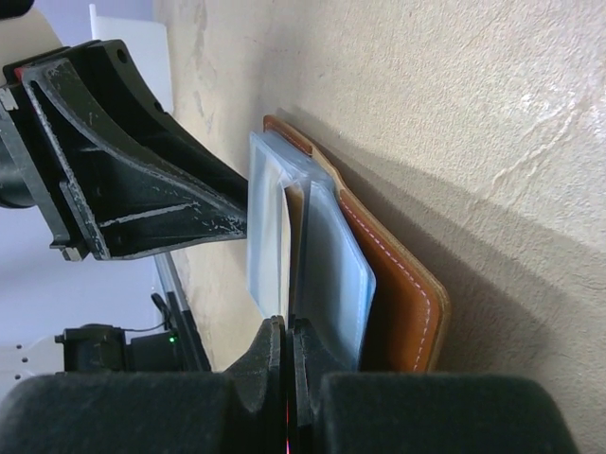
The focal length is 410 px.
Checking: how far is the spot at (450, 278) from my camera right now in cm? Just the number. 11.9
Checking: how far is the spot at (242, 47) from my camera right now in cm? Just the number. 25.8
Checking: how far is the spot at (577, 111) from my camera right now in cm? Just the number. 8.4
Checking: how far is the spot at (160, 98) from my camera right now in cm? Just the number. 47.1
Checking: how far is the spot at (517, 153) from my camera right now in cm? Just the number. 9.7
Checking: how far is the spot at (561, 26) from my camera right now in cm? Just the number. 8.6
